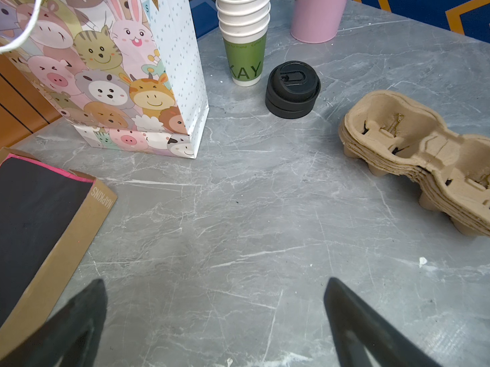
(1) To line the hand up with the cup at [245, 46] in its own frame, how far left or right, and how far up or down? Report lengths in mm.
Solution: right by 49, then up by 84
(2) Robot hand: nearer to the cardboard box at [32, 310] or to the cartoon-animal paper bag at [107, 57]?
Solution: cartoon-animal paper bag
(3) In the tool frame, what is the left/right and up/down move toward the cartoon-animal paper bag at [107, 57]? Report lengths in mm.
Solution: left by 118, then up by 75
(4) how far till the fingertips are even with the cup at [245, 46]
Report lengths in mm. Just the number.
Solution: 369
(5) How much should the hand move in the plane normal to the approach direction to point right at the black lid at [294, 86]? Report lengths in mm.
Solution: right by 129, then up by 28
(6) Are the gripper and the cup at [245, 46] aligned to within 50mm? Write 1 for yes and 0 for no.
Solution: 0
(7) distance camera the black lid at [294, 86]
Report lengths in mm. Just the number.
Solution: 374
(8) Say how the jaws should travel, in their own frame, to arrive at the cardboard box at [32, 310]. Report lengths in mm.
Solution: left by 212, then down by 169, then forward by 96
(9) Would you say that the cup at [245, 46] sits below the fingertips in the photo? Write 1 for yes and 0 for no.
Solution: 0
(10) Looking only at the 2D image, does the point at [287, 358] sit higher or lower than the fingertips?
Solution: lower
